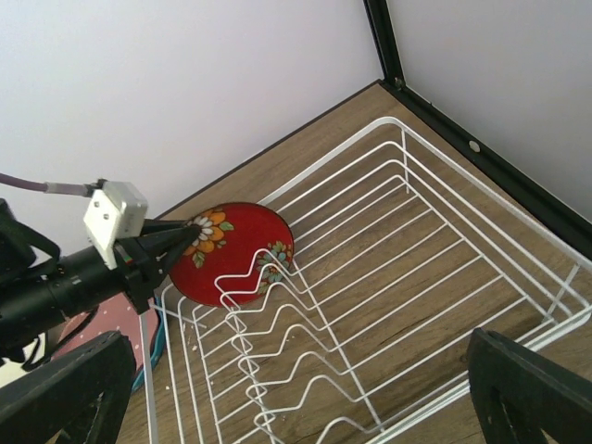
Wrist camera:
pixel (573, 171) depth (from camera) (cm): 41
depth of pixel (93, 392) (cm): 8
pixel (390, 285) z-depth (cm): 45
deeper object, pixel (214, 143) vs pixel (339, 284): pixel (214, 143)
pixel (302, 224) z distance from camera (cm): 58
